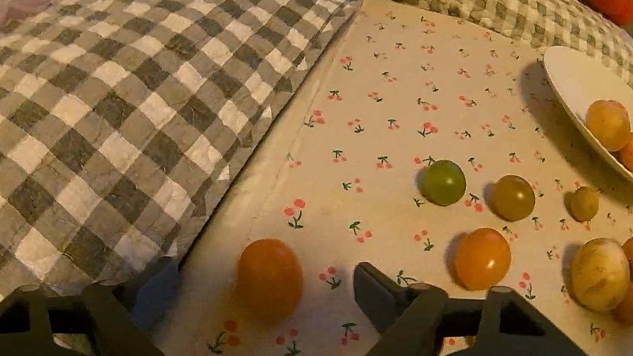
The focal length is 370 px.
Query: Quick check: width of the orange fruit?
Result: 3.1 centimetres
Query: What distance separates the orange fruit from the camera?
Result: 15.6 centimetres
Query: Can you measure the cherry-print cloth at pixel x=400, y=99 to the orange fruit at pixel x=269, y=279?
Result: 19.0 centimetres
